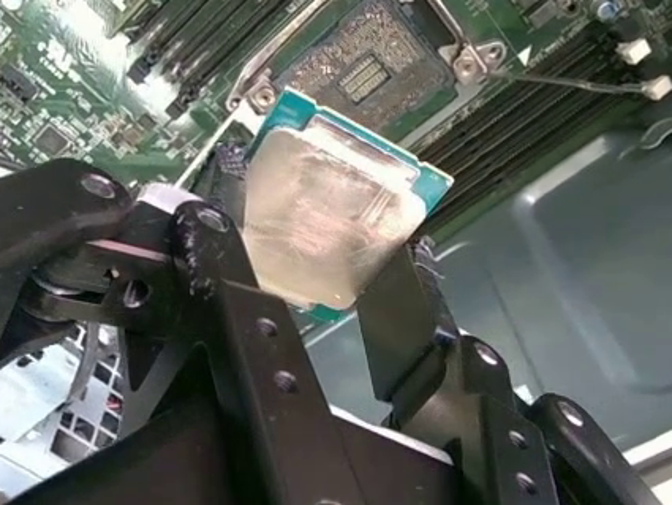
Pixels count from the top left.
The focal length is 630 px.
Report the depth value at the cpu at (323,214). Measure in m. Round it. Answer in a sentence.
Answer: The cpu at (323,214) is at a depth of 0.15 m.
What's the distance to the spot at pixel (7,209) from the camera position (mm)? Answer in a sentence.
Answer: In this image, the depth of the spot at pixel (7,209) is roughly 84 mm.
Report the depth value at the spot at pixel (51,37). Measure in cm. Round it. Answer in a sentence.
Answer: The spot at pixel (51,37) lies at roughly 25 cm from the camera.
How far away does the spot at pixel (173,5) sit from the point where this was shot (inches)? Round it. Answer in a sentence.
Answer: The spot at pixel (173,5) is at a depth of 9 in.
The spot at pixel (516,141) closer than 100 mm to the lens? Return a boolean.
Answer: False
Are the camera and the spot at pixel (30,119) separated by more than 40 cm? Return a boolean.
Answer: False
